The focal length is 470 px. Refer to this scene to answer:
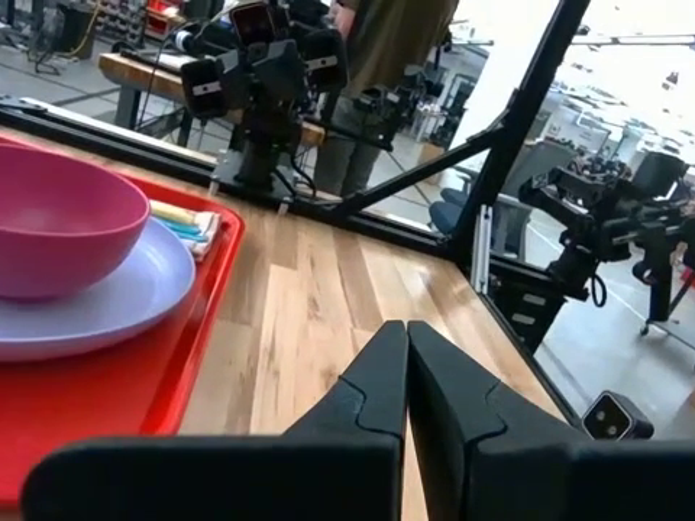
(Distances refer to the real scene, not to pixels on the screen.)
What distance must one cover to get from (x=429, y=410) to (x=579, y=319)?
3863mm

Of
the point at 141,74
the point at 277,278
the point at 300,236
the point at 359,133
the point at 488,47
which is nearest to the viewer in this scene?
the point at 277,278

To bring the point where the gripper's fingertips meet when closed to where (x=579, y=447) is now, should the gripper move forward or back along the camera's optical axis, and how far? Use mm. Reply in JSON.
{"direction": "back", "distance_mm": 73}

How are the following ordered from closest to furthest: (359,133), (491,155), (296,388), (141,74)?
(296,388), (491,155), (141,74), (359,133)

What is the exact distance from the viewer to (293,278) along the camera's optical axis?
0.542 m

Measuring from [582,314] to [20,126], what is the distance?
3.795m

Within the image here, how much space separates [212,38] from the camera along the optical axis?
1.596m

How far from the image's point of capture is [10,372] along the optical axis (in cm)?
29.1

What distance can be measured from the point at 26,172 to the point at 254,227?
0.290 meters

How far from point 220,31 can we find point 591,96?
13.126ft

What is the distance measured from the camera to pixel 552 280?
84.0 centimetres

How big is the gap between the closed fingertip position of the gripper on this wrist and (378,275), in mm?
533

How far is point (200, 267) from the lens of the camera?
19.11 inches

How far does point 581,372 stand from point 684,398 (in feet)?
2.551

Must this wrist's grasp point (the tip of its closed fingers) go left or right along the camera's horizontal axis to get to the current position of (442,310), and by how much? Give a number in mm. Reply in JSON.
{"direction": "right", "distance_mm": 109}

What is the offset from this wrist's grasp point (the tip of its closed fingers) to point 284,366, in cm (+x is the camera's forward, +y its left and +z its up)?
(28.2, 6.7, -6.8)

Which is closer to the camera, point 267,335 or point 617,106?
point 267,335

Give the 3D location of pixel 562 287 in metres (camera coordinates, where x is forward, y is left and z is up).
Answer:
(0.845, -0.397, -0.049)

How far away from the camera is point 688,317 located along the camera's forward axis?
13.027ft

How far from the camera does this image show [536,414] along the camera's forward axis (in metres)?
0.063

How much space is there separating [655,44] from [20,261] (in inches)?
203.03

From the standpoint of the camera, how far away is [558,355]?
2.776 metres

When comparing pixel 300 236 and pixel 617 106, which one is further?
pixel 617 106

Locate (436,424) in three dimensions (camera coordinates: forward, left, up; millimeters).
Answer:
(76, -15, -27)

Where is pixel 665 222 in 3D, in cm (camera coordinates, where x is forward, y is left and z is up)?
(69.6, -49.0, 5.9)

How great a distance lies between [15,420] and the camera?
0.861ft

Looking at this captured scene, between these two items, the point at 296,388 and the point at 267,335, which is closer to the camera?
the point at 296,388
